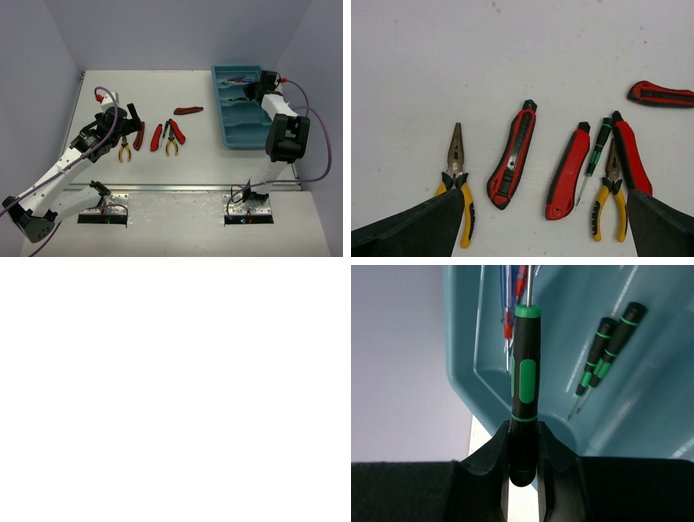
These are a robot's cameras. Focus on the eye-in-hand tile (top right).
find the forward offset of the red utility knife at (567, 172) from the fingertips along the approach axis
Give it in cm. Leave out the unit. 15.6
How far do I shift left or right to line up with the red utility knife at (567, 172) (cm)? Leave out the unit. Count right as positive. 2.4
